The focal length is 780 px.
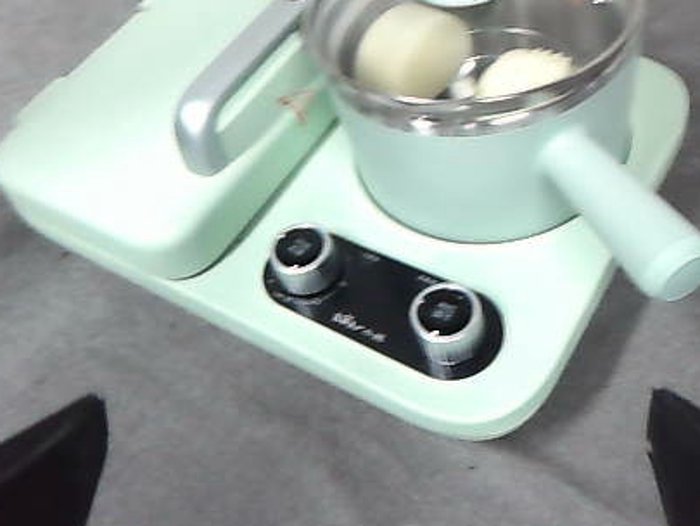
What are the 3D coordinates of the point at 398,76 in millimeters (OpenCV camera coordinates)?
(25, -95, 394)

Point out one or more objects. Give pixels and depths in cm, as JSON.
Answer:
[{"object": "ribbed bun", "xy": [522, 73], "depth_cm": 37.0}, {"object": "steamer", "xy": [476, 149], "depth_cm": 33.9}, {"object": "smooth bun", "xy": [413, 49], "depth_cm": 39.4}]

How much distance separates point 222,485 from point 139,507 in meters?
0.044

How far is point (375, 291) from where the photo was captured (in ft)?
1.276

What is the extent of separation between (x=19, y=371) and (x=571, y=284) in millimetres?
325

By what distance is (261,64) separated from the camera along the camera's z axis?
42.1 cm

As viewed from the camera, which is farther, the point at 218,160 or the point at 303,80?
the point at 303,80

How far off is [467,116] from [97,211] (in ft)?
0.687

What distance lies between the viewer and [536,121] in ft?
1.081

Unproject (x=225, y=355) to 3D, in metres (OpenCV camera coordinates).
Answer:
(-0.071, 0.053, 0.454)

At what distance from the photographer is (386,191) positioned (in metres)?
0.401

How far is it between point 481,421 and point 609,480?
0.077 metres

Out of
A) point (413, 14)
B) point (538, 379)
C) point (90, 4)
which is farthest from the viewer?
point (90, 4)

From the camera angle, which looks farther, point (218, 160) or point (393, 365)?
point (218, 160)

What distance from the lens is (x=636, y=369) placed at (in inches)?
15.63

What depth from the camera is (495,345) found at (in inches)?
14.12

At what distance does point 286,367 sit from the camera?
0.441 metres

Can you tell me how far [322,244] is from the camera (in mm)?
393
